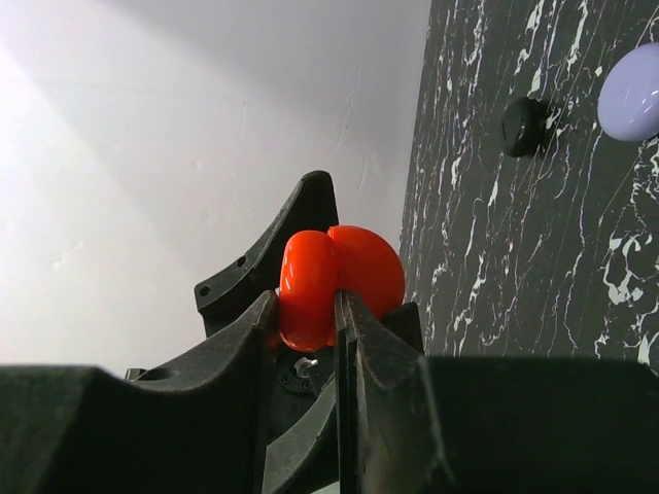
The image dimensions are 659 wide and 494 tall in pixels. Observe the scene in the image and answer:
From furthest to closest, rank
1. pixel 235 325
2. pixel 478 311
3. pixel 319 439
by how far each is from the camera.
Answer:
1. pixel 478 311
2. pixel 319 439
3. pixel 235 325

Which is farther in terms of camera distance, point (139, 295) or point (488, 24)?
point (139, 295)

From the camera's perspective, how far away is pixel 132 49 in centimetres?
72.4

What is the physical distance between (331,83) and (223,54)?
20.1 cm

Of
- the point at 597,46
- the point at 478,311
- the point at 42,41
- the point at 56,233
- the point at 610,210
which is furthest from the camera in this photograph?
the point at 56,233

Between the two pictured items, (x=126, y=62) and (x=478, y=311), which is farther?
(x=126, y=62)

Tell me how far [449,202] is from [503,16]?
216 mm

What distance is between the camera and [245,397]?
77 mm

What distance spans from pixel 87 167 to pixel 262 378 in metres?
0.844

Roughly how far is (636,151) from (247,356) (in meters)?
0.254

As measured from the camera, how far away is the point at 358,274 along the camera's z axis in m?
0.146

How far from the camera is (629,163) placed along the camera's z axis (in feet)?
0.768

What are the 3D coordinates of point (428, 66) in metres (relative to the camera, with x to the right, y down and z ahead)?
(0.168, -0.314, 0.685)

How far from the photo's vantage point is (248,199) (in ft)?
2.655

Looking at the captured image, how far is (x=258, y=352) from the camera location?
3.72 inches

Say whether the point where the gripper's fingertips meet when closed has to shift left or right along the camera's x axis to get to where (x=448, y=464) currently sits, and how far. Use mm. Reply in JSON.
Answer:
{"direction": "right", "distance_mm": 18}

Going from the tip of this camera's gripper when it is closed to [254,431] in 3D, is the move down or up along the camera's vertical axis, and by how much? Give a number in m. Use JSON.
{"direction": "down", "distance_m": 0.023}

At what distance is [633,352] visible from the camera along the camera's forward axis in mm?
222

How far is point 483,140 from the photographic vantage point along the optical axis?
0.442 meters

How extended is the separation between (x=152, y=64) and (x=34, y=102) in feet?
0.769

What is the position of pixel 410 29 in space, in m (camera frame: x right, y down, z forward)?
(0.145, -0.401, 0.727)

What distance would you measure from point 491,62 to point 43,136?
2.589ft

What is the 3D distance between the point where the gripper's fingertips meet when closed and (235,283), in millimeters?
111

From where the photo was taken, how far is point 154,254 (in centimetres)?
83.7

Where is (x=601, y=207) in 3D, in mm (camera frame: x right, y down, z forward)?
(172, -28, 254)

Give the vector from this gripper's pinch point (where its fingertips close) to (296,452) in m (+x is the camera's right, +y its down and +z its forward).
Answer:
(-0.007, 0.071, 0.027)
